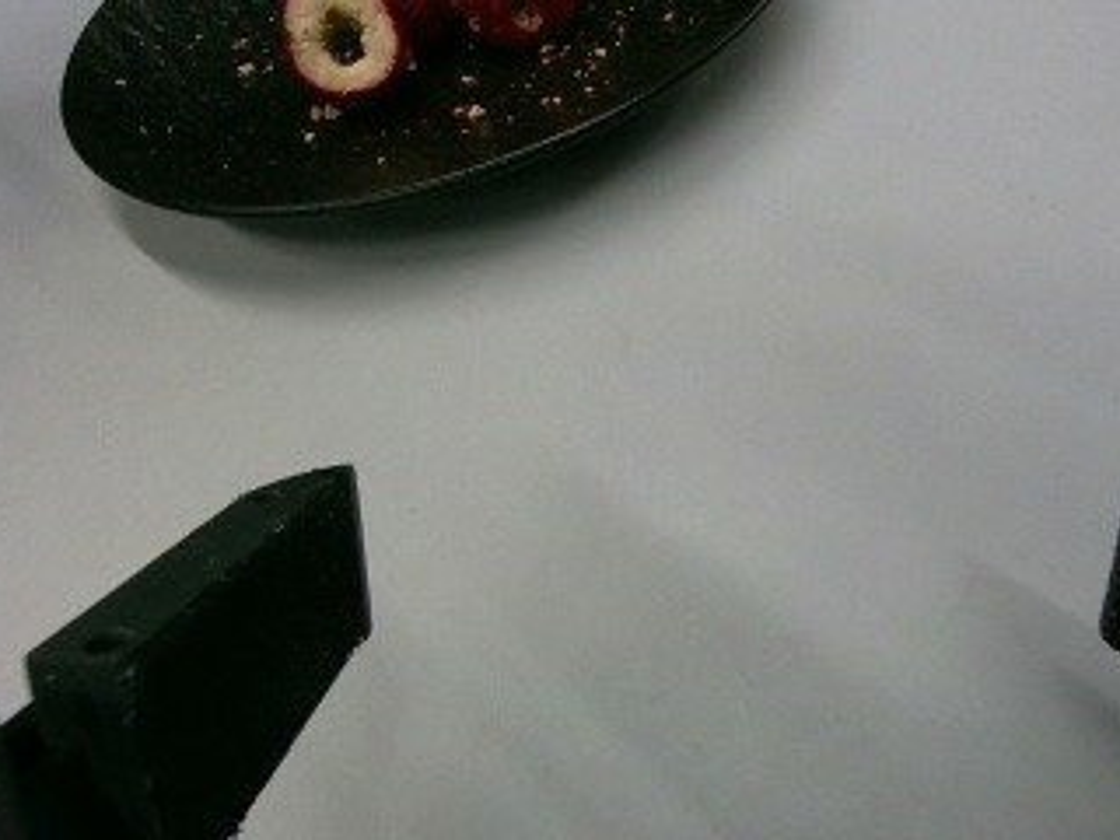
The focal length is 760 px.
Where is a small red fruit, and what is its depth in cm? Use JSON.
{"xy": [341, 33], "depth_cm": 18.9}
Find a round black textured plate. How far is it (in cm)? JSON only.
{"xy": [194, 117], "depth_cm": 20.0}
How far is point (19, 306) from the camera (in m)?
0.190
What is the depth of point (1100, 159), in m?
0.159
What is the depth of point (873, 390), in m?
0.137
